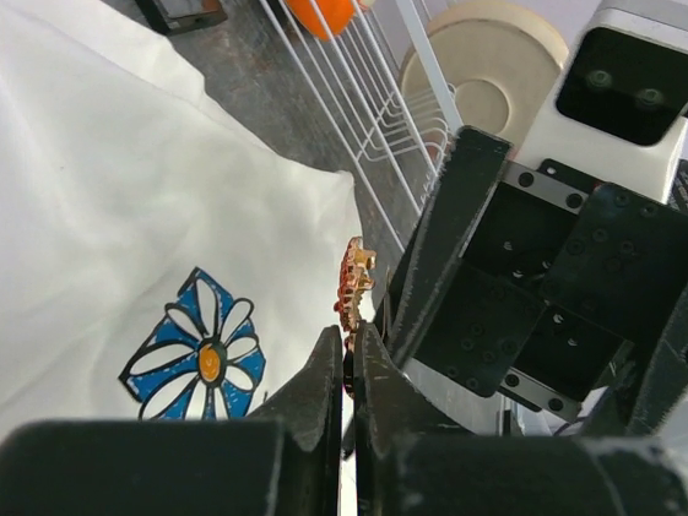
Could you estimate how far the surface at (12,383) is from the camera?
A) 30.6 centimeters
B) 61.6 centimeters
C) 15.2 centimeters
C) 15.2 centimeters
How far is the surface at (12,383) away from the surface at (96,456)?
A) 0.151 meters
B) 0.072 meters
A) 0.151 meters
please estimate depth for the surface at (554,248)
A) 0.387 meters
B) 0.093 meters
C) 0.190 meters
C) 0.190 meters
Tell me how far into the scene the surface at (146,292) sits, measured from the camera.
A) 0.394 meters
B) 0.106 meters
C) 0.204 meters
C) 0.204 meters
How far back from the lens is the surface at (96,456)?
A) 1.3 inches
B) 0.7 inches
A) 1.3 inches
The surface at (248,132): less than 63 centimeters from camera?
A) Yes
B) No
A) Yes
